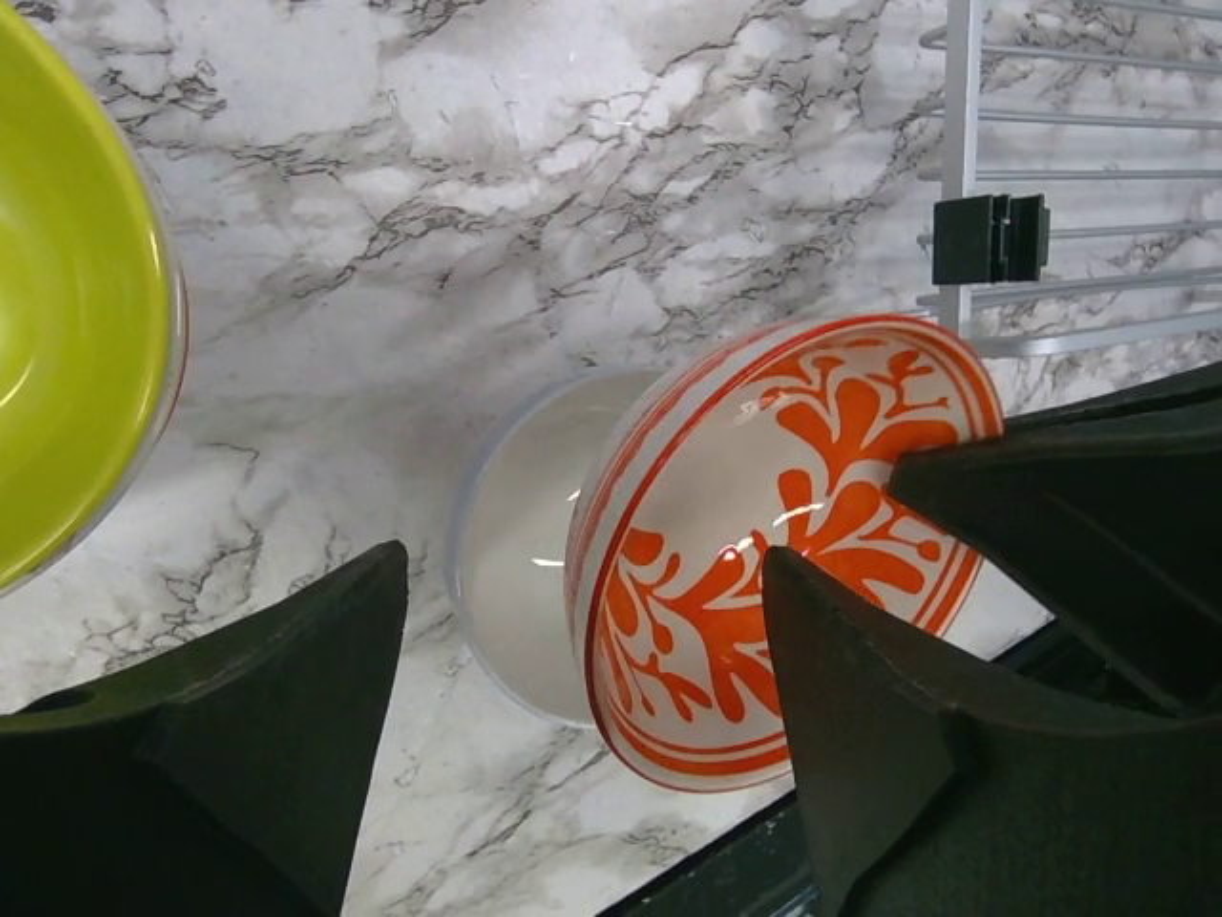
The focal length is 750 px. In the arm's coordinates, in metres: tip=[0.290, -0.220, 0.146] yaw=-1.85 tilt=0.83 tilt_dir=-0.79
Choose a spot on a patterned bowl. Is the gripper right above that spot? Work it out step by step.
Patterned bowl: pixel (766, 444)
Going straight down, the gripper lands at: (583, 562)
Gap right in the image ~ 0.064 m
Gap up in the image ~ 0.016 m
Image right, in the arm's axes = (cos(yaw), sin(yaw)) = (cos(-1.85), sin(-1.85)) = (-0.276, -0.961)
Image up, in the arm's axes = (-sin(yaw), cos(yaw)) = (0.961, -0.276)
Move = gap right * image right + gap up * image up = 0.064 * (-0.276, -0.961) + 0.016 * (0.961, -0.276) = (-0.002, -0.066) m
Target = tip + move = (0.290, -0.220) + (-0.002, -0.066) = (0.288, -0.286) m
Distance to move = sqrt((-0.002)**2 + (-0.066)**2) = 0.066 m
Lined up (within 0.02 m)? 0.066 >= 0.02, so no
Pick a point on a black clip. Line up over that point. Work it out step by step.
Black clip: pixel (990, 239)
Going straight down, the gripper lands at: (583, 562)
Gap right in the image ~ 0.177 m
Gap up in the image ~ 0.077 m
Image right, in the arm's axes = (cos(yaw), sin(yaw)) = (cos(-1.85), sin(-1.85)) = (-0.276, -0.961)
Image up, in the arm's axes = (-sin(yaw), cos(yaw)) = (0.961, -0.276)
Move = gap right * image right + gap up * image up = 0.177 * (-0.276, -0.961) + 0.077 * (0.961, -0.276) = (0.025, -0.191) m
Target = tip + move = (0.290, -0.220) + (0.025, -0.191) = (0.315, -0.411) m
Distance to move = sqrt(0.025**2 + (-0.191)**2) = 0.193 m
Already lined up (within 0.02 m)? 0.193 >= 0.02, so no
